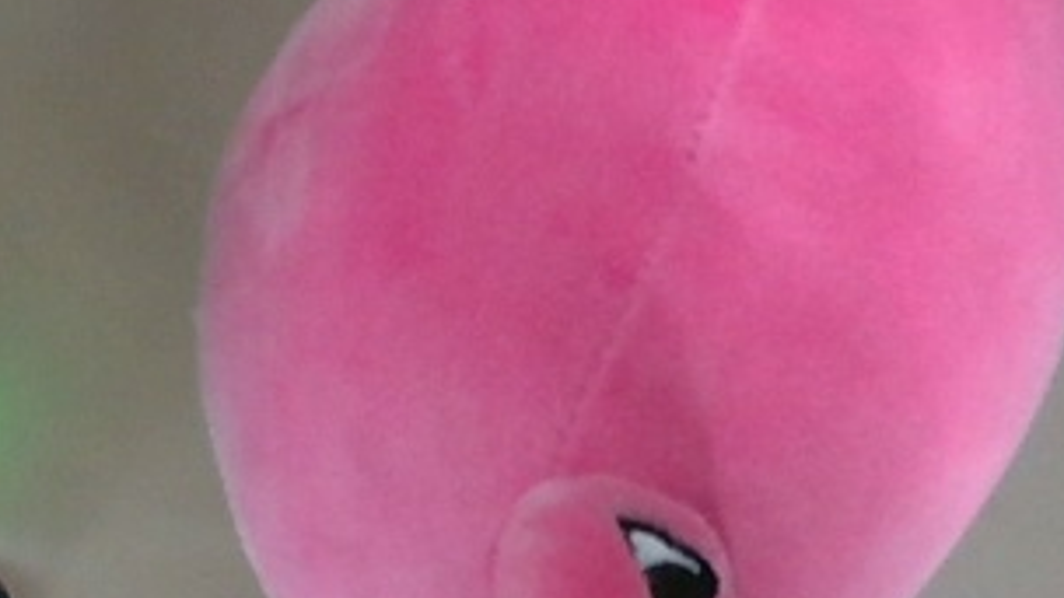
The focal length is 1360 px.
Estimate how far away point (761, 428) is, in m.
0.179
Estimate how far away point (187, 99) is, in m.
0.564
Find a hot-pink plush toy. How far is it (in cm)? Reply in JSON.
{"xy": [649, 218], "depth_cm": 17.6}
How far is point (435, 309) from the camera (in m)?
0.174
